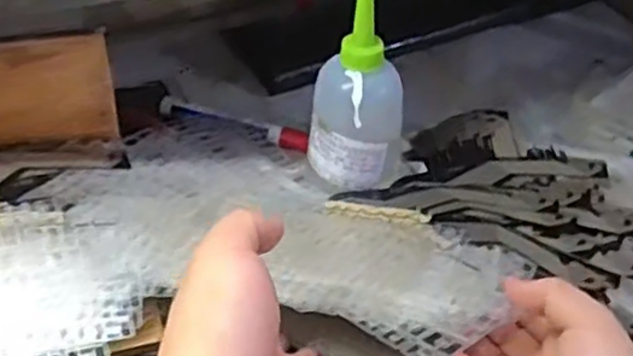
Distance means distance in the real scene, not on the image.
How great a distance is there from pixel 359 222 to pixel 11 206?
201mm

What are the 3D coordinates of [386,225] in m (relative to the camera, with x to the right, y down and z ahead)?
(0.044, 0.029, 0.485)

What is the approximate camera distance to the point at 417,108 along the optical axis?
2.213ft

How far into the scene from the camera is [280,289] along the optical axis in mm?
428

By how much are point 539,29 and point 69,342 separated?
0.544 meters

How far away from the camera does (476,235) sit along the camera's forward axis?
0.472 meters

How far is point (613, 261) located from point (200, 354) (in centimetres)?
27.6

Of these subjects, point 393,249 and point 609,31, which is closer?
point 393,249

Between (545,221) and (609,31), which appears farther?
(609,31)

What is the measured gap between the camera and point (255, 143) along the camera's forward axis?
59.1cm

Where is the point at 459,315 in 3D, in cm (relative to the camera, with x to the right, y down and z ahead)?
(7.5, 7.2, 40.5)

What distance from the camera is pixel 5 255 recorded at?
42.9 centimetres

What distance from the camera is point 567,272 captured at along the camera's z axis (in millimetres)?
442

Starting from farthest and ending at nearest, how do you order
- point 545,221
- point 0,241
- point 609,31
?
point 609,31 > point 545,221 > point 0,241

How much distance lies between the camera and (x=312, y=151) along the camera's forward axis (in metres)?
0.534

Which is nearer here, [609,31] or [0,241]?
[0,241]

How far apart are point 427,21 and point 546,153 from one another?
1.376 ft

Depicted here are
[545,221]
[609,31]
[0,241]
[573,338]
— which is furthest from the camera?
[609,31]

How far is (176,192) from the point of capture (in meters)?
0.511

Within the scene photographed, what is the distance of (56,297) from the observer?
41.9cm

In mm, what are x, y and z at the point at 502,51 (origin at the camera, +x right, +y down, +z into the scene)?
(176, -120, 740)

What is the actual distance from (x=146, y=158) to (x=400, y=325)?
22.4 cm

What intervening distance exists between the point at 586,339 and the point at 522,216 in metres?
0.144
